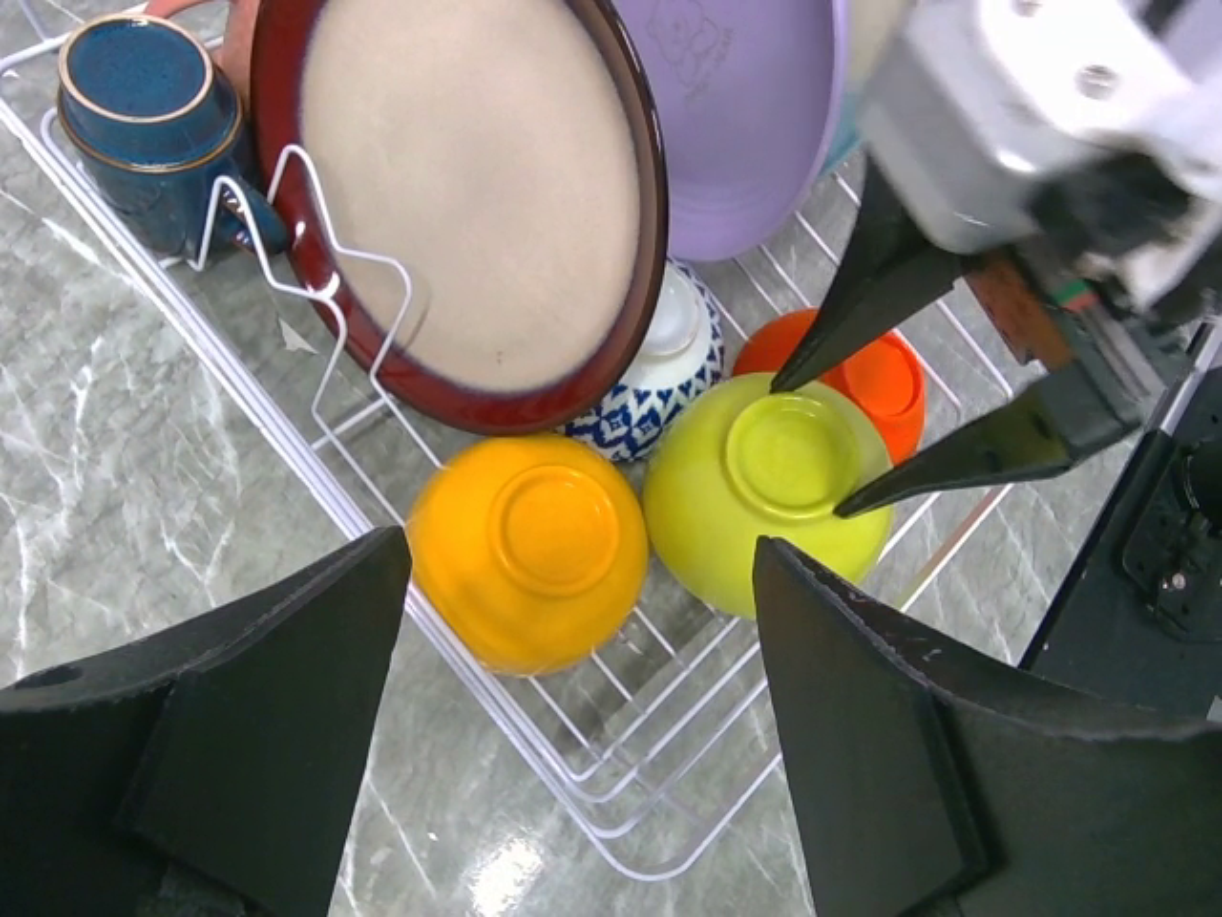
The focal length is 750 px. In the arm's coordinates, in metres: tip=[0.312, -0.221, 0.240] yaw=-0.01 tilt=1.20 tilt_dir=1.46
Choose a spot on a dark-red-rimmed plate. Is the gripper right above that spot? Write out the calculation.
Dark-red-rimmed plate: at (499, 409)
Going straight down, the gripper lands at: (491, 624)
Gap right in the image ≈ -0.002 m
Gap up in the image ≈ 0.092 m
Image right, in the arm's axes = (cos(yaw), sin(yaw)) = (cos(-0.01), sin(-0.01)) = (1.000, -0.010)
Image up, in the arm's axes = (-sin(yaw), cos(yaw)) = (0.010, 1.000)
Move = gap right × image right + gap up × image up = -0.002 × (1.000, -0.010) + 0.092 × (0.010, 1.000) = (-0.001, 0.092) m
Target = tip + move = (0.312, -0.221) + (-0.001, 0.092) = (0.311, -0.129) m
Length of the move = √((-0.001)² + 0.092²) = 0.092 m
Lined up (within 0.02 m)? 0.092 ≥ 0.02, so no
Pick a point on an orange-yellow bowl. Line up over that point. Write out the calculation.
Orange-yellow bowl: at (527, 526)
Going straight down, the gripper lands at: (491, 624)
Gap right in the image ≈ 0.011 m
Gap up in the image ≈ 0.037 m
Image right, in the arm's axes = (cos(yaw), sin(yaw)) = (cos(-0.01), sin(-0.01)) = (1.000, -0.010)
Image up, in the arm's axes = (-sin(yaw), cos(yaw)) = (0.010, 1.000)
Move = gap right × image right + gap up × image up = 0.011 × (1.000, -0.010) + 0.037 × (0.010, 1.000) = (0.011, 0.037) m
Target = tip + move = (0.312, -0.221) + (0.011, 0.037) = (0.323, -0.184) m
Length of the move = √(0.011² + 0.037²) = 0.039 m
Lined up before moving (within 0.02 m)? 0.039 ≥ 0.02, so no
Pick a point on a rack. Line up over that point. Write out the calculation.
Rack: at (655, 725)
Going straight down, the gripper lands at: (491, 624)
Gap right in the image ≈ 0.091 m
Gap up in the image ≈ -0.039 m
Image right, in the arm's axes = (cos(yaw), sin(yaw)) = (cos(-0.01), sin(-0.01)) = (1.000, -0.010)
Image up, in the arm's axes = (-sin(yaw), cos(yaw)) = (0.010, 1.000)
Move = gap right × image right + gap up × image up = 0.091 × (1.000, -0.010) + (-0.039) × (0.010, 1.000) = (0.091, -0.040) m
Target = tip + move = (0.312, -0.221) + (0.091, -0.040) = (0.403, -0.261) m
Length of the move = √(0.091² + (-0.040)²) = 0.099 m
Lined up before moving (within 0.02 m)? 0.099 ≥ 0.02, so no
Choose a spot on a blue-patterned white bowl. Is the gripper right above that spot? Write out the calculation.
Blue-patterned white bowl: at (676, 367)
Going straight down, the gripper lands at: (491, 624)
Gap right in the image ≈ 0.076 m
Gap up in the image ≈ 0.119 m
Image right, in the arm's axes = (cos(yaw), sin(yaw)) = (cos(-0.01), sin(-0.01)) = (1.000, -0.010)
Image up, in the arm's axes = (-sin(yaw), cos(yaw)) = (0.010, 1.000)
Move = gap right × image right + gap up × image up = 0.076 × (1.000, -0.010) + 0.119 × (0.010, 1.000) = (0.077, 0.118) m
Target = tip + move = (0.312, -0.221) + (0.077, 0.118) = (0.389, -0.103) m
Length of the move = √(0.077² + 0.118²) = 0.141 m
Lined up (within 0.02 m)? 0.141 ≥ 0.02, so no
